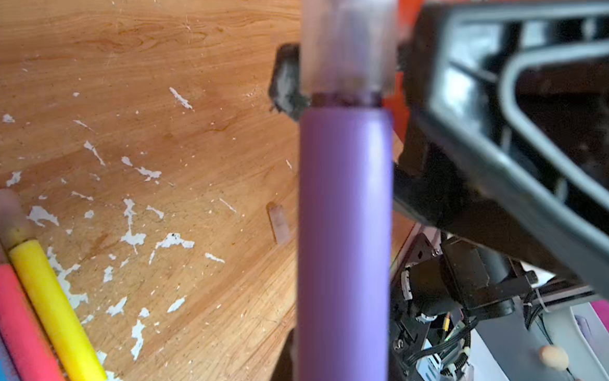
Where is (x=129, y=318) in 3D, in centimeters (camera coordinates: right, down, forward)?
(-12.1, 8.1, 26.7)

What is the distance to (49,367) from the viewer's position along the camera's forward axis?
0.223 metres

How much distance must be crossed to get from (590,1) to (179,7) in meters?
0.453

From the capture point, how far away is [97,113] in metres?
0.304

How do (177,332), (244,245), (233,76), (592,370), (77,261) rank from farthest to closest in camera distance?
(592,370), (233,76), (244,245), (177,332), (77,261)

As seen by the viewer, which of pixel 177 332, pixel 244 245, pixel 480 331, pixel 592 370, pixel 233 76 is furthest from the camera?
pixel 592 370

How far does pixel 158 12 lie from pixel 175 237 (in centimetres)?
24.6

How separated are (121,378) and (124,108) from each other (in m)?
0.199

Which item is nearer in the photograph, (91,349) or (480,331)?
(91,349)

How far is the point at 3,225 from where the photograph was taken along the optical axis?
9.20 inches

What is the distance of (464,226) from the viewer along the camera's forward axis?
12.0cm

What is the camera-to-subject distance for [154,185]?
1.027ft

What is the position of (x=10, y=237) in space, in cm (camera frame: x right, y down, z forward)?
(-18.0, 2.5, 23.4)

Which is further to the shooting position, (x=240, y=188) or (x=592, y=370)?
(x=592, y=370)

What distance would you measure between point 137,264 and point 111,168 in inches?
2.99

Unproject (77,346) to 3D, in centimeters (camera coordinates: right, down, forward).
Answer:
(-13.5, 8.6, 23.4)

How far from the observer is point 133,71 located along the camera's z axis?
13.46 inches

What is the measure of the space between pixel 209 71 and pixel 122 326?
0.260 m

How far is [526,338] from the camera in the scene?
0.639 meters

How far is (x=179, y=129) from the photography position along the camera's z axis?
13.76 inches

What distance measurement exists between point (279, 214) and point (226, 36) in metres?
0.235

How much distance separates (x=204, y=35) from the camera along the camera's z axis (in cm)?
42.2
